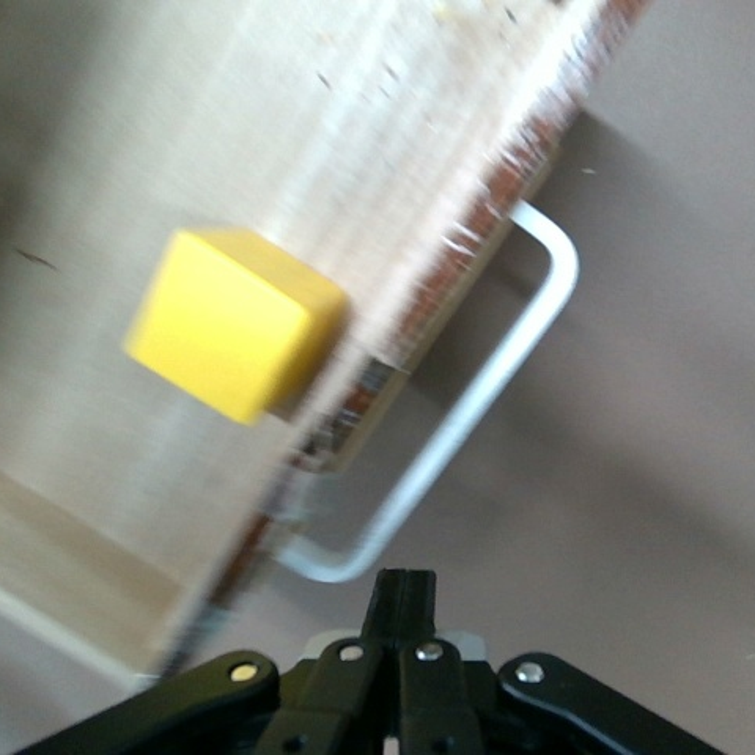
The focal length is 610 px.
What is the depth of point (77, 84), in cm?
22.9
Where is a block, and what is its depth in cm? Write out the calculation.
Location: (238, 321)
Edge pixels: (156, 273), (316, 370)
Size in pixels = sqrt((316 - 156)**2 + (370 - 273)**2) = 187 px
Physical size ~ 6.4 cm
Depth = focal length * physical size / size in pixels = 610 * 6.4 / 187 = 20.9 cm
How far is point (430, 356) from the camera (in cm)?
36.8
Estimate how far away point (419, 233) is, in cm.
23.7
